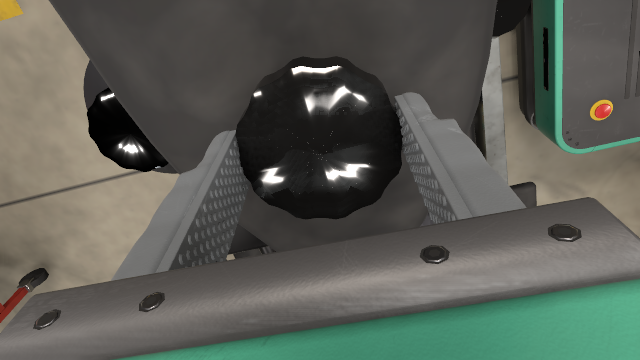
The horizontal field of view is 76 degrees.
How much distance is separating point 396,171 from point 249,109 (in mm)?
67

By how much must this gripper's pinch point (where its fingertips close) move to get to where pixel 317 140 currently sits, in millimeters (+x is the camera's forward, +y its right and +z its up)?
(-19, -1, -3)

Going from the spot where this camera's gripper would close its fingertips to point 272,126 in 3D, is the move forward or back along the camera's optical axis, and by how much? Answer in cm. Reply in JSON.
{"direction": "back", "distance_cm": 2.1}

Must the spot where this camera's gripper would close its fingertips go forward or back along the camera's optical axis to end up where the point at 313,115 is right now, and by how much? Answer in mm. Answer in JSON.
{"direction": "back", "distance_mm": 23}

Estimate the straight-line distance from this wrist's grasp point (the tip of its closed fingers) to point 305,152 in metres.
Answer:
0.02

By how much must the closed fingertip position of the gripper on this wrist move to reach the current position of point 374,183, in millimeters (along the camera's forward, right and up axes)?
(-9, 23, -21)

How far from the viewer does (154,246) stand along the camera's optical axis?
0.11 metres

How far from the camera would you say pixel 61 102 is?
3.889ft

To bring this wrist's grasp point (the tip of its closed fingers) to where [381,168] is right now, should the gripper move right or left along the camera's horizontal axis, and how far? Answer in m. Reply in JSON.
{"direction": "right", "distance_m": 0.026}

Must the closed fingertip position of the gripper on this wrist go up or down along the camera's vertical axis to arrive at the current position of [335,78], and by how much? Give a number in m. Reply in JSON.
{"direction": "up", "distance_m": 0.020}

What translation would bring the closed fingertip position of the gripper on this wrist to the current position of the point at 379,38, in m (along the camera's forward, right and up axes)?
(0.009, 0.028, 0.048)

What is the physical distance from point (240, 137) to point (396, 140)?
0.07 metres

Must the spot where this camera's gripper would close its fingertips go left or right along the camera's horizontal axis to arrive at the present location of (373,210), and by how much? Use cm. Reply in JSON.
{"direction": "right", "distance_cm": 3.2}

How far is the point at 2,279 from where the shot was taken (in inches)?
59.74

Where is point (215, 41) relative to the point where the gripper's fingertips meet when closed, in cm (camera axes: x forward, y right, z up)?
(0.9, -4.9, 4.6)

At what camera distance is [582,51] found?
0.85 meters

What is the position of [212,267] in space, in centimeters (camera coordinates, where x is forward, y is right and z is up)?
(7.8, -2.1, -1.7)

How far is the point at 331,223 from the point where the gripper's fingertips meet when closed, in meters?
0.08

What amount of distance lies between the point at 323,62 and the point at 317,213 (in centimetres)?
6.6

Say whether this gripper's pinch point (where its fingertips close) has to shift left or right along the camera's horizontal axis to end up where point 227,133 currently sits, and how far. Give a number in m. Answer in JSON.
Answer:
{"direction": "left", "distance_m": 0.040}
